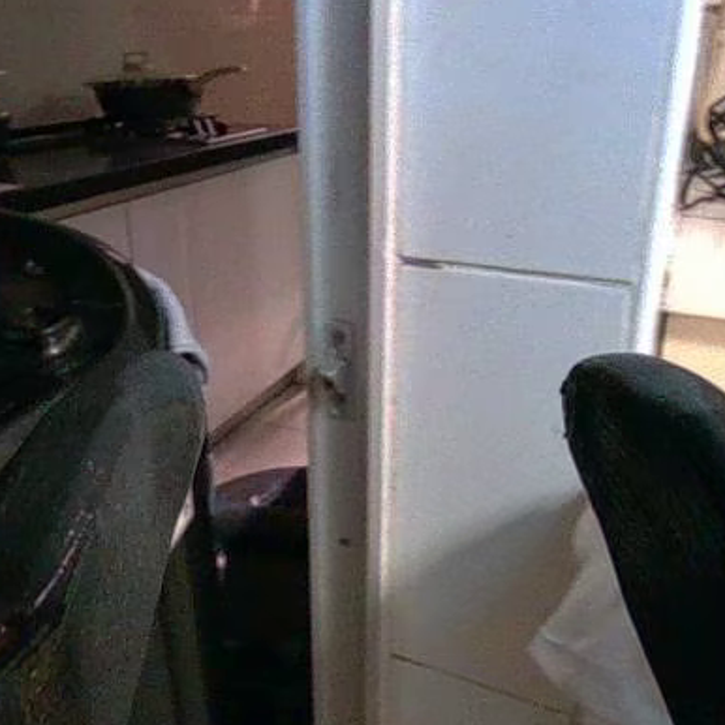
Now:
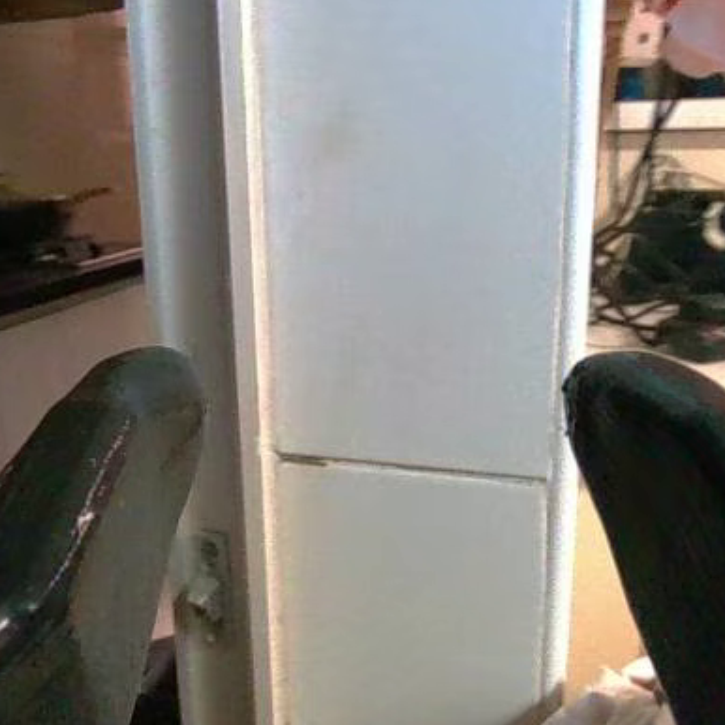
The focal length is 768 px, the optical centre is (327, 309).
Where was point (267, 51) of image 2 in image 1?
out of view
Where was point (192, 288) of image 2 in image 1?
[336, 111]
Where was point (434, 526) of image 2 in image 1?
[533, 325]
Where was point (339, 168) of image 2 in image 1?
[468, 1]
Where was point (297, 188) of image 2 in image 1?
[430, 21]
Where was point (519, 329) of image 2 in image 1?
[619, 148]
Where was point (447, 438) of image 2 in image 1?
[549, 247]
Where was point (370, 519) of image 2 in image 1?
[478, 318]
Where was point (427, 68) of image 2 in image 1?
out of view
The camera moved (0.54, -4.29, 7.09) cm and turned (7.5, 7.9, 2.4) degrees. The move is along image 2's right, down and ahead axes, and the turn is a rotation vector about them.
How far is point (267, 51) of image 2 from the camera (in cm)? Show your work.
In image 1: out of view, so can't triangulate
Estimated depth ~ 32.2 cm
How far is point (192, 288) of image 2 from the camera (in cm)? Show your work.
In image 1: (336, 111)
Lens distortion: small
Without the rotation = (336, 111) rotated by (-7.5, -7.9, -2.4) degrees = (224, 216)
Shift in y = 216 - 288 = -72 px
Pixels from centre = 216 - 309 = -93 px
Depth = (focal length * move down - pixels from centre * move ahead) / shift = (768 * (-4.29) - (-93) * 7.09) / (-72) = (-3294.72 - (-659.37)) / (-72) = -2635.35 / (-72) = 36.6 cm
